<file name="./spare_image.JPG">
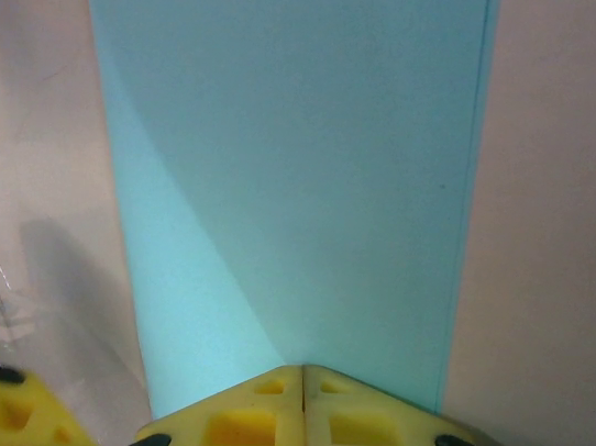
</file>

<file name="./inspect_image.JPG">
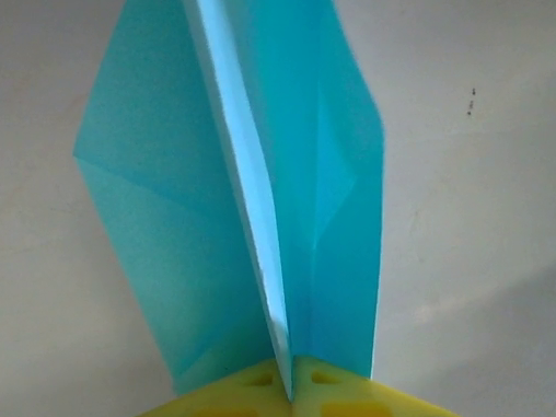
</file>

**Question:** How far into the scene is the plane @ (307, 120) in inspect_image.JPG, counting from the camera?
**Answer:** Seen from the camera, the plane @ (307, 120) in inspect_image.JPG lies at a depth of 10.2 centimeters.

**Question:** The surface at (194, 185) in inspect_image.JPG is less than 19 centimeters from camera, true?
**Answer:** yes

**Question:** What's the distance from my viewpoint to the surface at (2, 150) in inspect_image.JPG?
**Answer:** The surface at (2, 150) in inspect_image.JPG appears at a camera distance of 9.5 centimeters.

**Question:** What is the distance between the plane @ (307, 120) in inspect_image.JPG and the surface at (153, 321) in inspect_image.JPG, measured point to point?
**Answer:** The Euclidean distance from the plane @ (307, 120) in inspect_image.JPG to the surface at (153, 321) in inspect_image.JPG measures 6.1 centimeters.

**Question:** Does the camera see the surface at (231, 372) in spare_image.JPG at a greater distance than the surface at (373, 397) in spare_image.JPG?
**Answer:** yes

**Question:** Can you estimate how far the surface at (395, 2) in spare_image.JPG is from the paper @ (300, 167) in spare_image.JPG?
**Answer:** The surface at (395, 2) in spare_image.JPG lies at a distance from the paper @ (300, 167) in spare_image.JPG of about 3.2 centimeters.

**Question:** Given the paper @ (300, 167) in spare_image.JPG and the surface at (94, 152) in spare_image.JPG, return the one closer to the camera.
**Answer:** Looking at the paper @ (300, 167) in spare_image.JPG and the surface at (94, 152) in spare_image.JPG, what sits nearer the lens is the paper @ (300, 167) in spare_image.JPG.

